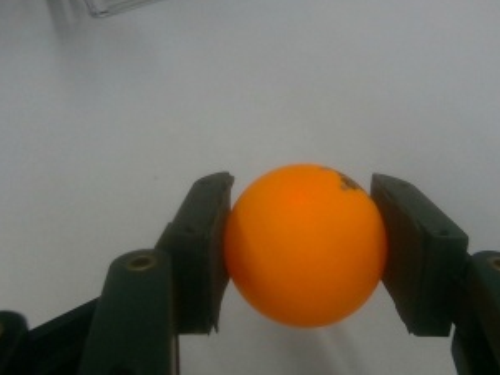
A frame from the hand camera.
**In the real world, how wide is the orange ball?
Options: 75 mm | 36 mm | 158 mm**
36 mm

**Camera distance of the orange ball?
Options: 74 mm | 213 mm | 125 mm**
74 mm

